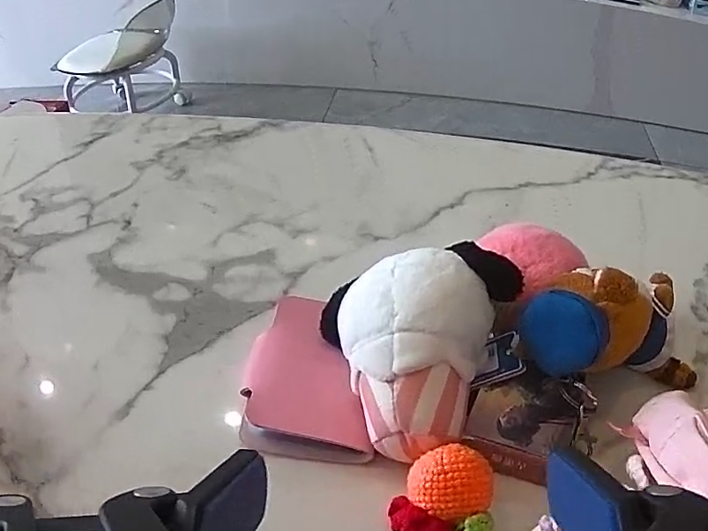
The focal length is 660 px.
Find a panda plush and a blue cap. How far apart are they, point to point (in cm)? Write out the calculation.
Panda plush: at (407, 325), depth ≈ 31.6 cm
Blue cap: at (592, 325), depth ≈ 31.0 cm
Gap across the image ≈ 8.9 cm
Depth gap = 31.6 - 31.0 = 0.6 cm
Straight-line distance = √(gap across the image² + depth gap²) = √(8.9² + 0.6²) = 8.9 cm
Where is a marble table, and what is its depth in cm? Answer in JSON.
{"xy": [99, 246], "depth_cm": 46.7}
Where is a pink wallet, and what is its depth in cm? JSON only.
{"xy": [301, 387], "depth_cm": 35.1}
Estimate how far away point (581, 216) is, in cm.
52.3
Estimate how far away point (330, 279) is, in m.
0.45
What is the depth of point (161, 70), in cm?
147.7
